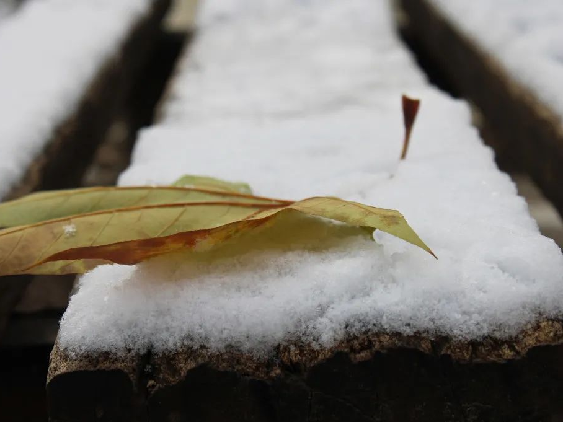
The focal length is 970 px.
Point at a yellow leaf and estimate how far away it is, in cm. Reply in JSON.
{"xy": [240, 227], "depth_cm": 19.3}
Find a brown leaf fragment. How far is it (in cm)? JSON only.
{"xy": [408, 120], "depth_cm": 22.8}
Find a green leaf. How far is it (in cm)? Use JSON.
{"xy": [87, 204], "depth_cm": 20.9}
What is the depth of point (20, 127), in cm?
27.3
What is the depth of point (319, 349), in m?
0.182
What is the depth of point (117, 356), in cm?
18.2
